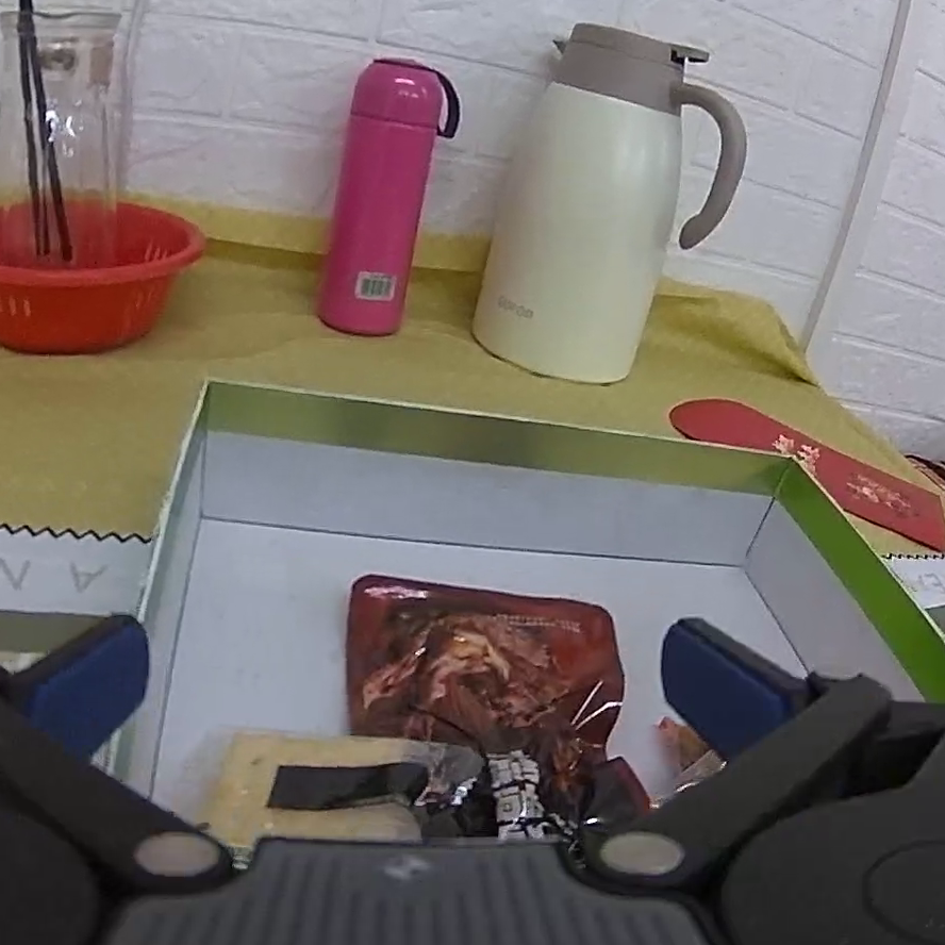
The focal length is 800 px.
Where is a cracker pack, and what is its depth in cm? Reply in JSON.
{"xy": [303, 794], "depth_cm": 20.3}
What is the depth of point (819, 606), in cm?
31.9
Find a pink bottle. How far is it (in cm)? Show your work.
Position in the image: (388, 198)
Endpoints: (336, 186), (423, 208)
Size in the image = sqrt((423 - 336)^2 + (208 - 186)^2) = 90 px
Actual size ≈ 6.4 cm
Distance = focal length * actual size / size in the image = 800 * 6.4 / 90 = 56.9 cm
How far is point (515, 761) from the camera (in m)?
0.227
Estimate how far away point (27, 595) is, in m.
0.275
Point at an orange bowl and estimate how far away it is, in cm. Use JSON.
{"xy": [69, 283], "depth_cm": 40.9}
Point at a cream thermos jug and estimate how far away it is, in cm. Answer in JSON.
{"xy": [602, 201], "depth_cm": 52.6}
